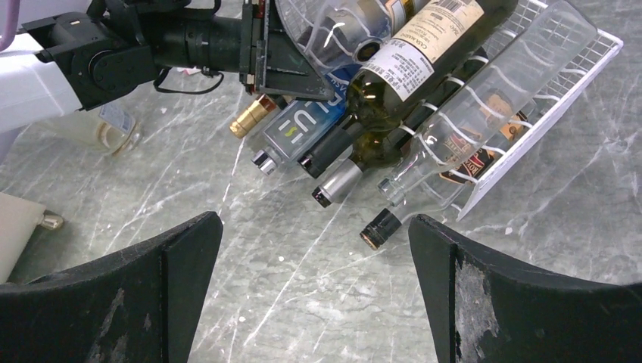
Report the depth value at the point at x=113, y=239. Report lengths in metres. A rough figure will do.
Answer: 0.53 m
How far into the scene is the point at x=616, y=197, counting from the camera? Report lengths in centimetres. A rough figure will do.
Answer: 40 cm
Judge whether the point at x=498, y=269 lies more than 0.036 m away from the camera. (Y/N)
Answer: Y
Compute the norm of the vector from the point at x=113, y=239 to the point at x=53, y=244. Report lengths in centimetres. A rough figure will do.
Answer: 12 cm
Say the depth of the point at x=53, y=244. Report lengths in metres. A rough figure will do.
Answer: 0.55 m
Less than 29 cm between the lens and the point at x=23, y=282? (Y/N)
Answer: N
